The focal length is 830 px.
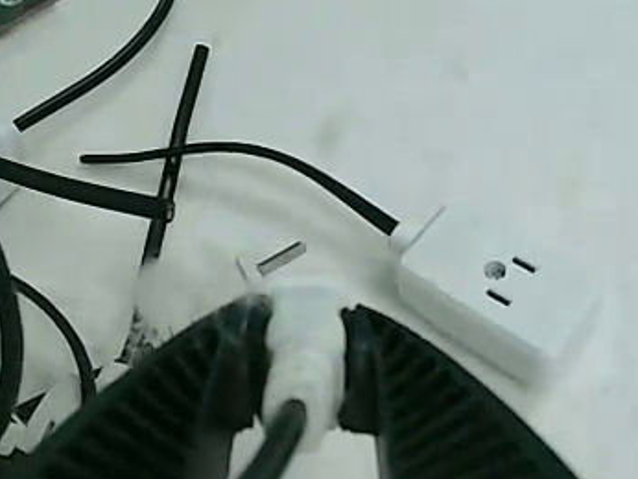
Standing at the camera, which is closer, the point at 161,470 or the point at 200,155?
the point at 161,470

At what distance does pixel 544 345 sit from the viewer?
0.201 metres

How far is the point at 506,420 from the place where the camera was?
10.2 cm

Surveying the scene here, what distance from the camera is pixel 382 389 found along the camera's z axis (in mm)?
111

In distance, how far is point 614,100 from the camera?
258 millimetres

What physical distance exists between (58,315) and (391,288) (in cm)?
10.1

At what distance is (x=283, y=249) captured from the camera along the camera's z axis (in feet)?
0.847

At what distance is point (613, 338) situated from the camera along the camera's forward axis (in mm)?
219

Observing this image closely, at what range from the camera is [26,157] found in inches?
11.97

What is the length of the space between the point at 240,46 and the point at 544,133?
11.9 cm

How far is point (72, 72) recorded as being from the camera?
0.323 m

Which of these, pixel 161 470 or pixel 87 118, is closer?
pixel 161 470

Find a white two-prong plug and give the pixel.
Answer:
(288, 295)

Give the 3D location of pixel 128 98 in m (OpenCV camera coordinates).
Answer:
(-0.071, -0.052, 0.308)

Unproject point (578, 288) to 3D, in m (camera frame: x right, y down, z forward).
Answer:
(0.065, 0.012, 0.208)

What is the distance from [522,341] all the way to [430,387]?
3.92 inches

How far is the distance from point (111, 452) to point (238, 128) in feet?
0.661

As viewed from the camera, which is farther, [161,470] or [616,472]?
[616,472]
